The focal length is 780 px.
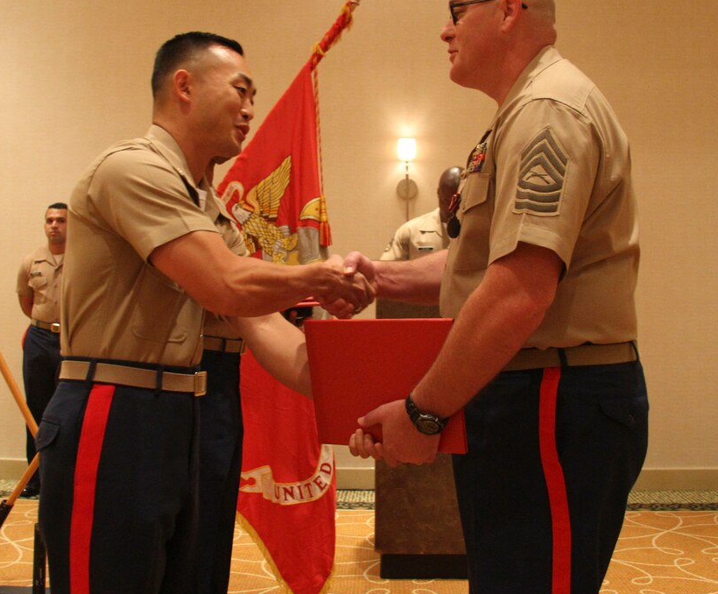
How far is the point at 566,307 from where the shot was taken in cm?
129

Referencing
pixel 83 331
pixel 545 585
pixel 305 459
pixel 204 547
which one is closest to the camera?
pixel 545 585

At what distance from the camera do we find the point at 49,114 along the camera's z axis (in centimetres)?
516

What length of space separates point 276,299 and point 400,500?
1972mm

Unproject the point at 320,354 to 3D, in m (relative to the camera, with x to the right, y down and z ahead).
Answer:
(-0.07, 0.10, 1.37)

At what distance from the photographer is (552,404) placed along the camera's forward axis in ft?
4.24

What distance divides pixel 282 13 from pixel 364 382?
4235mm

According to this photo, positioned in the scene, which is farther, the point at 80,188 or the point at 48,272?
the point at 48,272

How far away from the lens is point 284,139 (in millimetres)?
3176

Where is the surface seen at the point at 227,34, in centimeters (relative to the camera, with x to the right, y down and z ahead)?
(-88, -175, 513)

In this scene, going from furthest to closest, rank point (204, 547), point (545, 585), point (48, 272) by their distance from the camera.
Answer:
point (48, 272) > point (204, 547) > point (545, 585)

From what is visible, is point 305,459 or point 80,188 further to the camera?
point 305,459

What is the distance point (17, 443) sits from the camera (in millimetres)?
5152

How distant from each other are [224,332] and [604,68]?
3924 millimetres

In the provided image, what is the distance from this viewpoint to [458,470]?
1.43m

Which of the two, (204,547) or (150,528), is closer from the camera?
(150,528)

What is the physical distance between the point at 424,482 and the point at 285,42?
124 inches

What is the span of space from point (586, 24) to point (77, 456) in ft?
15.1

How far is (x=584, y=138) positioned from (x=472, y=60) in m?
0.36

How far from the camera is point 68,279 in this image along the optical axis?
1520 mm

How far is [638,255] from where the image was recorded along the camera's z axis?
1.37 meters

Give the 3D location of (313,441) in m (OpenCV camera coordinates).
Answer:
(-0.17, 0.55, 2.98)

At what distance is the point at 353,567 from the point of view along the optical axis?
3.39 meters
